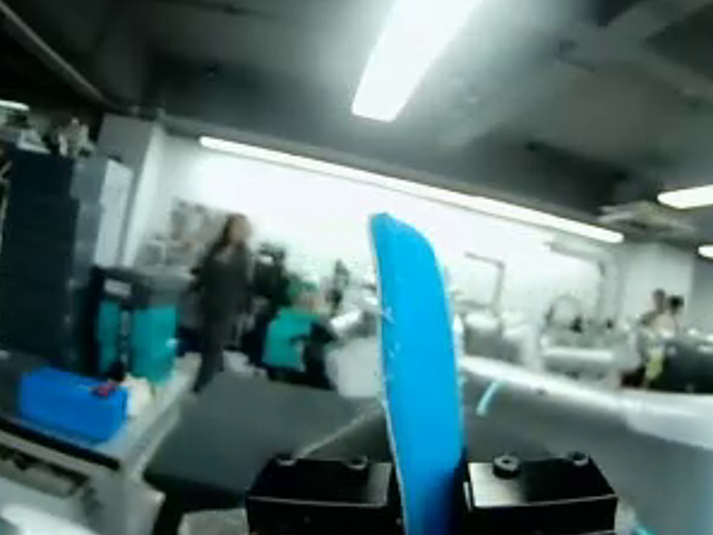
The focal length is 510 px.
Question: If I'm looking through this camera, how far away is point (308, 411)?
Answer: 2.08 m

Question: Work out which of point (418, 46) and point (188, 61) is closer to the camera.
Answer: Point (418, 46)

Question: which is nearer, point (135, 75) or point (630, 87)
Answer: Point (630, 87)

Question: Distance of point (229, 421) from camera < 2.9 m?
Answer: Yes

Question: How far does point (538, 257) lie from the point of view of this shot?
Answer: 5.61 m

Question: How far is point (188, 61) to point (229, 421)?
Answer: 4.63 m

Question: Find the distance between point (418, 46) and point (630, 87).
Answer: 2.04 m

